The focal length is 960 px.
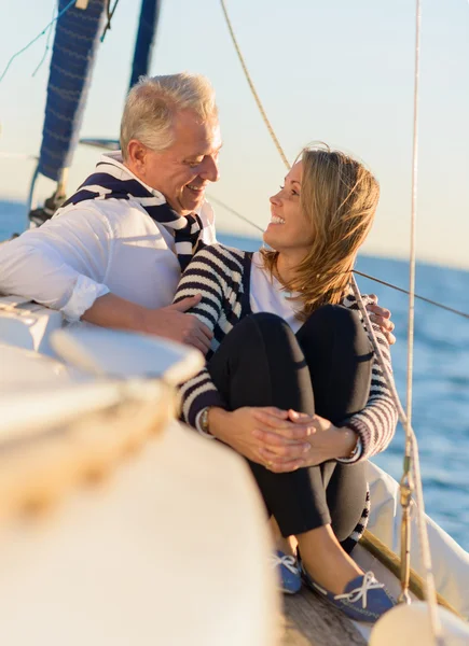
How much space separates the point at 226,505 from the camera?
530mm

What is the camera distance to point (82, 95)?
3537mm

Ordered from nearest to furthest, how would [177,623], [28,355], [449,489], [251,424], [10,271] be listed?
[177,623] → [28,355] → [251,424] → [10,271] → [449,489]

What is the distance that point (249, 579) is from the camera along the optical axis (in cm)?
50

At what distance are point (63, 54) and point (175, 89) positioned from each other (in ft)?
5.09

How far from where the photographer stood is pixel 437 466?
300 inches

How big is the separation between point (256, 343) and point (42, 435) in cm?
110

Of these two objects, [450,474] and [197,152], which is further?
[450,474]

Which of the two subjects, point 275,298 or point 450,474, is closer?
point 275,298

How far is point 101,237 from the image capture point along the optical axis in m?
1.90

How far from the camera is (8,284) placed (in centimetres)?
180

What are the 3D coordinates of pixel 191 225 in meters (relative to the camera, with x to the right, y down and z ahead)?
(-0.09, -0.21, 2.11)

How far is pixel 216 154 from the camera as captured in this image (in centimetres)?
224

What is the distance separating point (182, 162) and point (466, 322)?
1677 cm

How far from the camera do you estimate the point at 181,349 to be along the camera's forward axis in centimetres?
57

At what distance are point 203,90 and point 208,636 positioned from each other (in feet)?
5.98

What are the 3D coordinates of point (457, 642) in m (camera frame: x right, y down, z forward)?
(0.24, 0.34, 1.02)

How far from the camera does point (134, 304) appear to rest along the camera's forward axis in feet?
5.92

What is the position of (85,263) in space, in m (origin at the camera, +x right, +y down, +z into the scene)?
(-0.29, -0.12, 1.89)

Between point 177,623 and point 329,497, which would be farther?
point 329,497

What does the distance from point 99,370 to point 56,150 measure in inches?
125

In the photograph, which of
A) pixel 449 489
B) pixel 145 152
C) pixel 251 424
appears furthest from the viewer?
pixel 449 489

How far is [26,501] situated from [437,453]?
314 inches
